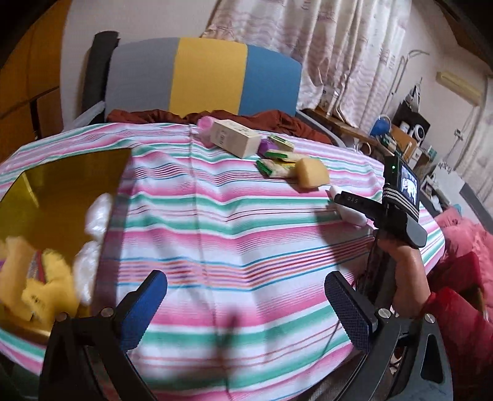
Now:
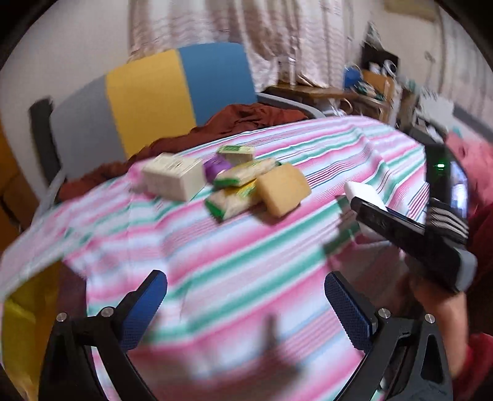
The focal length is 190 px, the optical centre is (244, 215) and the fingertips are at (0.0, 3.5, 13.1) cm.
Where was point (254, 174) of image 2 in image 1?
[295, 158]
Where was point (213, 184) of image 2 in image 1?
[261, 156]
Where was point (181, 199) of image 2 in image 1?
[237, 155]
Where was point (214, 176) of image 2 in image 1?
[265, 150]
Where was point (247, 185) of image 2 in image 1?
[289, 163]
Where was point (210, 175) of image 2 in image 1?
[261, 149]
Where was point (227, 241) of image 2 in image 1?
[271, 188]
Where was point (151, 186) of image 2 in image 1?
[214, 138]
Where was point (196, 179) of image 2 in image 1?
[254, 145]
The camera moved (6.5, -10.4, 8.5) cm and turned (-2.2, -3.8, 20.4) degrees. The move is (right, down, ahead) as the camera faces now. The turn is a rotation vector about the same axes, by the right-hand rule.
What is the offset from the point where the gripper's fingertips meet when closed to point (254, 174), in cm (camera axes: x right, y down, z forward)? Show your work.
In image 1: (295, 158)
Lens distortion: too large to triangulate
Depth by eye ≈ 27.2 cm
Right of the camera ≈ 1.5 cm
Down from the camera ≈ -6.1 cm
Offset = (right, down, depth) - fingertips = (1.5, -6.1, 27.2) - (0.0, 3.5, 13.1) = (1.5, -9.6, 14.1) cm
Between the fingers? no
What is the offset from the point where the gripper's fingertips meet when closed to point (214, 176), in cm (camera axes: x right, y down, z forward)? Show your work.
In image 1: (265, 150)
Lens distortion: too large to triangulate
Depth by eye ≈ 29.8 cm
Right of the camera ≈ -4.9 cm
Down from the camera ≈ -6.2 cm
Offset = (right, down, depth) - fingertips = (-4.9, -6.2, 29.8) - (0.0, 3.5, 13.1) = (-4.9, -9.7, 16.7) cm
Between the fingers? no
